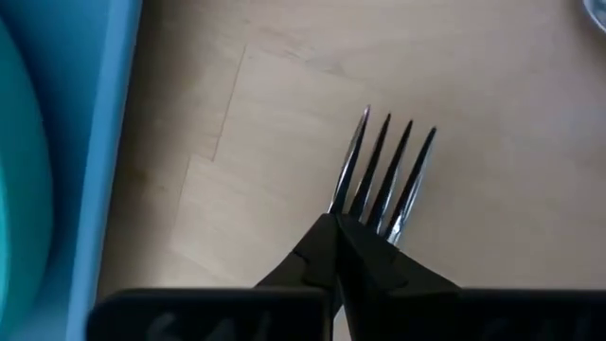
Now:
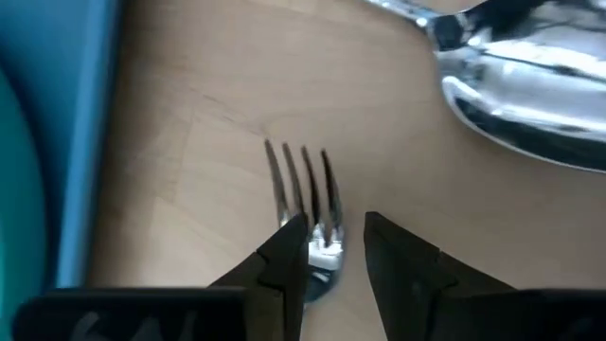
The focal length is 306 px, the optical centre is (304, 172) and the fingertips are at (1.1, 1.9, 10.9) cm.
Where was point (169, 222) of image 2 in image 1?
[207, 183]
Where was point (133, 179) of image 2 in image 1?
[162, 132]
